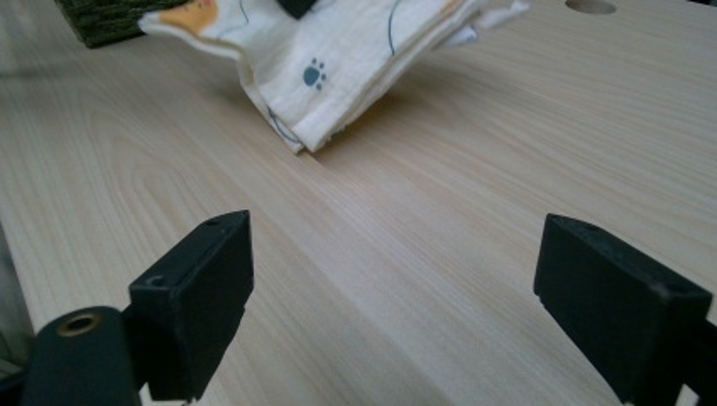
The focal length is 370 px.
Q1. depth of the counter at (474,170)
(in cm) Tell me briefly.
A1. Along the camera's viewing axis, the counter at (474,170) is 21.5 cm out.

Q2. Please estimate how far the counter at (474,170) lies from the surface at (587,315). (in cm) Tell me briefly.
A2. The distance of the counter at (474,170) from the surface at (587,315) is about 14.4 cm.

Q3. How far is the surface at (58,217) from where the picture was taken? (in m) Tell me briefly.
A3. Seen from the camera, the surface at (58,217) lies at a depth of 0.197 m.

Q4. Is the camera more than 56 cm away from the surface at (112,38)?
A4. no

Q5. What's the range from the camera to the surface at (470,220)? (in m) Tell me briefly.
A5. From where the picture was taken, the surface at (470,220) is about 0.188 m away.

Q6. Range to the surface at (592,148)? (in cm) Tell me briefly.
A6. From where the picture was taken, the surface at (592,148) is about 22.6 cm away.

